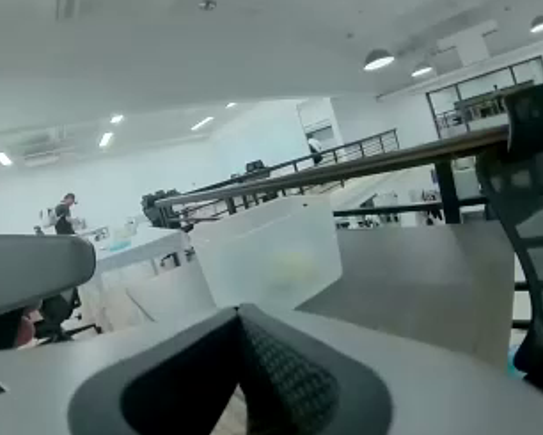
Operator: What's the camera depth reading for the basket at column 272, row 254?
Robot: 0.61 metres.
Operator: Pick the nearer of the point at column 458, row 4 and the point at column 362, row 268.
Robot: The point at column 362, row 268 is the nearer one.
Operator: Which would the camera see as farther away: the point at column 346, row 43 or the point at column 116, row 68?
Robot: That would be the point at column 346, row 43.
Operator: Measure how far the basket at column 272, row 254 and the point at column 327, row 238 are from each other.
Robot: The distance is about 0.16 metres.
